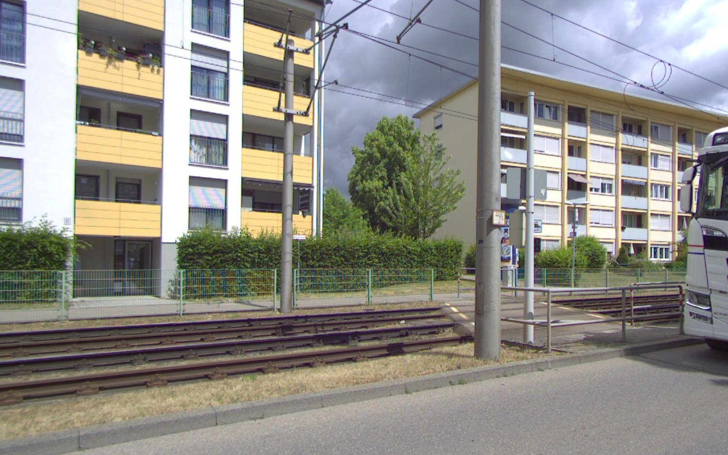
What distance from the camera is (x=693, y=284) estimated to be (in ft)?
24.2

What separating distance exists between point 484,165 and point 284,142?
7776 mm

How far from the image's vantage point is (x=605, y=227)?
40875 mm

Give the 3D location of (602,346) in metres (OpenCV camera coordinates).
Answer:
(3.51, 1.69, 7.01)

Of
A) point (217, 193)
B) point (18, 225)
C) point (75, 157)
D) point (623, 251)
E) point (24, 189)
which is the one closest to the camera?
point (18, 225)

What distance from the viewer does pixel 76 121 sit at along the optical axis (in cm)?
1801

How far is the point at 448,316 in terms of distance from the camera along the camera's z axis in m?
11.4

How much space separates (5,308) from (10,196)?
23.1 ft

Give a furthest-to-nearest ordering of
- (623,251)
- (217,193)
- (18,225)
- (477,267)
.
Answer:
(623,251)
(217,193)
(18,225)
(477,267)

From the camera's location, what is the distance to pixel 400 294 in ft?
56.5

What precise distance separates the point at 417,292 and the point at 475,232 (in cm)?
1165

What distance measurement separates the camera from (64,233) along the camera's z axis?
49.4ft

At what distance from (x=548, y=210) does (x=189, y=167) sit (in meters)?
28.6

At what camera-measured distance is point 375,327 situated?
9.50 m

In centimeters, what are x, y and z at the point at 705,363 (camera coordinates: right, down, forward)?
(479, 183, 667)

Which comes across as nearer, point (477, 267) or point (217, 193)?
point (477, 267)

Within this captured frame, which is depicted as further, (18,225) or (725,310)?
(18,225)

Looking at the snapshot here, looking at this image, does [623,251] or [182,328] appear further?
[623,251]

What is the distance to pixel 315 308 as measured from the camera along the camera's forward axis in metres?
13.2

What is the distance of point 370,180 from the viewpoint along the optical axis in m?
48.3

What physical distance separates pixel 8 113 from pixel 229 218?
855cm

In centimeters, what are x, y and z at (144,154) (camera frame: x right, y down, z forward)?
(-886, -282, 1924)

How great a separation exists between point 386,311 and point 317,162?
37.5 feet
